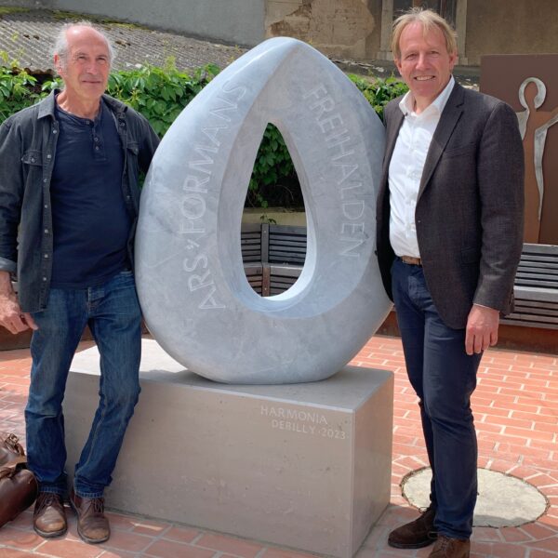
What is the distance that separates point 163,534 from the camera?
3201 mm

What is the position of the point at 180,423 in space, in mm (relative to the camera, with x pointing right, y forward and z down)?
(-411, 3236, 606)

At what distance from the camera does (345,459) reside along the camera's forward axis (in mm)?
2988

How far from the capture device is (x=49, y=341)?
3078 millimetres

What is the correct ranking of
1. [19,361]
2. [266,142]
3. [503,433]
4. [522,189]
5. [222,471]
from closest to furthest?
1. [522,189]
2. [222,471]
3. [503,433]
4. [19,361]
5. [266,142]

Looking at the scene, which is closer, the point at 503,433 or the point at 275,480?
the point at 275,480

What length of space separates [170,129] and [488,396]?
305cm

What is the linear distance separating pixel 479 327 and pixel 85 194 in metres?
1.58

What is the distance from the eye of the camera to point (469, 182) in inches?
106

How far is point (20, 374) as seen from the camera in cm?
553

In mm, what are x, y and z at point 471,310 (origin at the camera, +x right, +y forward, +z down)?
(681, 2727, 110)

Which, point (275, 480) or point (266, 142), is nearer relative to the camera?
point (275, 480)

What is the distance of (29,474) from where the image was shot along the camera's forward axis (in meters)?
3.27

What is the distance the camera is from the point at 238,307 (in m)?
3.21

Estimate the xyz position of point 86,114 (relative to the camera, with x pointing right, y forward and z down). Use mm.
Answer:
(-773, 3107, -660)

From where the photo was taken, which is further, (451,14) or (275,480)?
(451,14)

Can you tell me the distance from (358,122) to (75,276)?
4.41ft

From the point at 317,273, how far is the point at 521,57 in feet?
15.0

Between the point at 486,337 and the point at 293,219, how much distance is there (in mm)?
5993

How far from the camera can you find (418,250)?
2.86 metres

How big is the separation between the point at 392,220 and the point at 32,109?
148 cm

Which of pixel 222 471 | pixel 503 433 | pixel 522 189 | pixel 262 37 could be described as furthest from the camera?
pixel 262 37

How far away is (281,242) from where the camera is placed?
7410 millimetres
